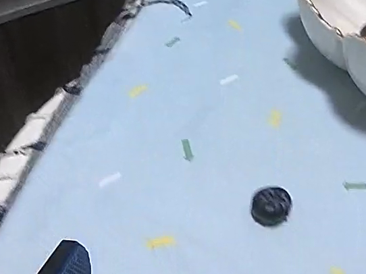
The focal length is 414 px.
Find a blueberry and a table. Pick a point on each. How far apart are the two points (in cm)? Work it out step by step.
Blueberry: pixel (271, 205), depth ~ 21.3 cm
Table: pixel (170, 114), depth ~ 27.2 cm
Gap in the image plane ~ 7.9 cm
Depth gap = 27.2 - 21.3 = 5.9 cm
Straight-line distance = sqrt(gap in the image plane**2 + depth gap**2) = sqrt(7.9**2 + 5.9**2) = 9.9 cm
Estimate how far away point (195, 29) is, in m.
0.345
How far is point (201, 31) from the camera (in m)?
0.342
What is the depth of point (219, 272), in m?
0.196
